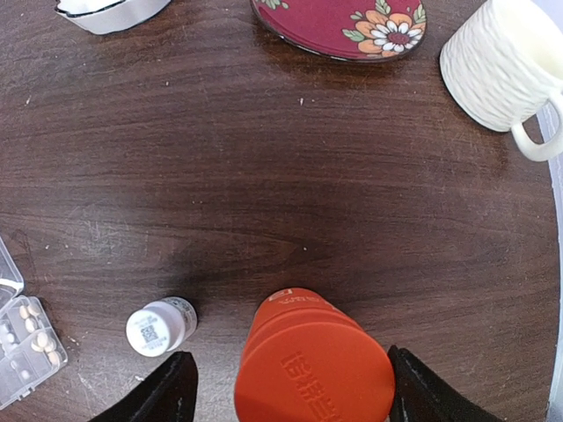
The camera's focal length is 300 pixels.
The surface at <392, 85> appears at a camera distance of 21.7 cm.
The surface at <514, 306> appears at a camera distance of 19.0 cm.
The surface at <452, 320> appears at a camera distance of 18.7 cm.
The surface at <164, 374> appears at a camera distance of 7.4 cm.
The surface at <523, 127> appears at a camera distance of 21.8 cm.
